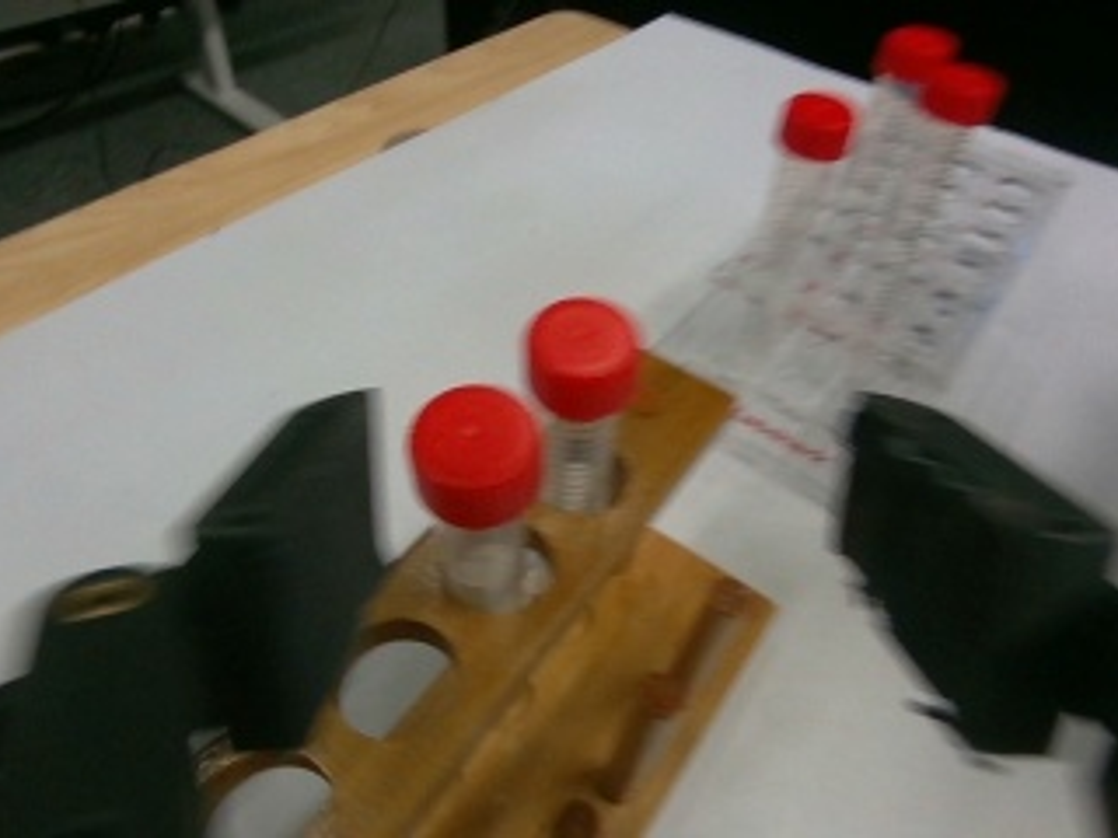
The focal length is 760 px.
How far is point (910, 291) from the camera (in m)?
0.25
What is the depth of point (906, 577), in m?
0.08
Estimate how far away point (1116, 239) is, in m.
0.40
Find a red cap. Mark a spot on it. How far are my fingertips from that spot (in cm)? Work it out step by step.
Where the fingertips would meet: pixel (606, 470), depth: about 11.4 cm
Red cap: pixel (476, 434), depth: about 11.6 cm
Ahead = object depth - fingertip depth = 11.6 - 11.4 = 0.2 cm
Right of the fingertips: about -1.9 cm
Down from the fingertips: about -0.5 cm
Straight-line distance = sqrt(ahead^2 + right^2 + down^2) = sqrt(0.2^2 + (-1.9)^2 + (-0.5)^2) = 2.0 cm
